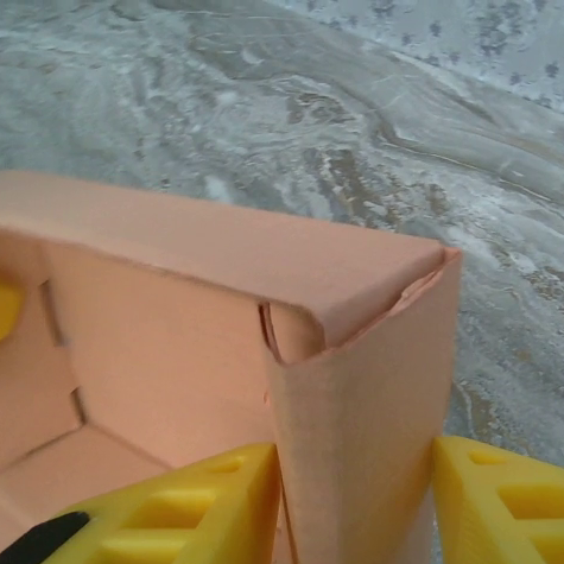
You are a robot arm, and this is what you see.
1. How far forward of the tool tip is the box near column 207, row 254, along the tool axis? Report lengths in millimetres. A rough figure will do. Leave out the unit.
5
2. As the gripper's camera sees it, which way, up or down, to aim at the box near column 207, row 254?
up
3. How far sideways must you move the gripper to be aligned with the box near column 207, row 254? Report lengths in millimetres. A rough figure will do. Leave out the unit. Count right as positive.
-25
